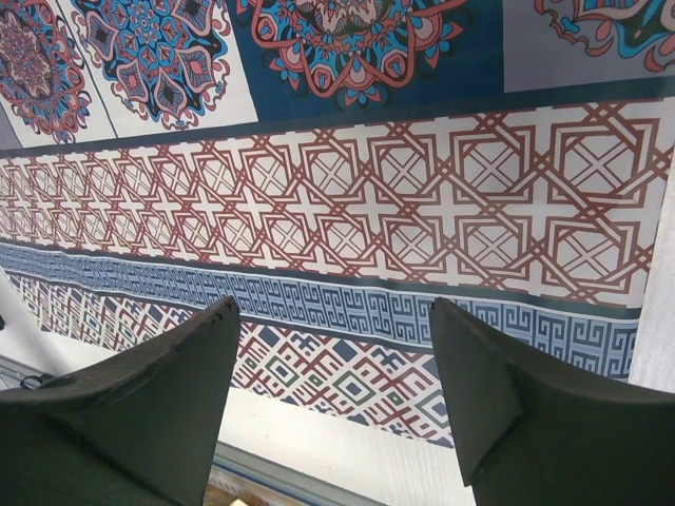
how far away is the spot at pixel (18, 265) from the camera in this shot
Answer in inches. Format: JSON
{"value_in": 17.5}
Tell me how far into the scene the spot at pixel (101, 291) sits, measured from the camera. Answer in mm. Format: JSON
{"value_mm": 384}
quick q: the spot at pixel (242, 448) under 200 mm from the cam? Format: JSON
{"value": false}
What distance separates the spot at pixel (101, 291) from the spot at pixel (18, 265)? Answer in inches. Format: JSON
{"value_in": 5.6}
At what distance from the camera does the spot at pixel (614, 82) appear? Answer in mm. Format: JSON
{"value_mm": 137}
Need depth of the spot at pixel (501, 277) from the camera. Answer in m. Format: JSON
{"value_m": 0.192}
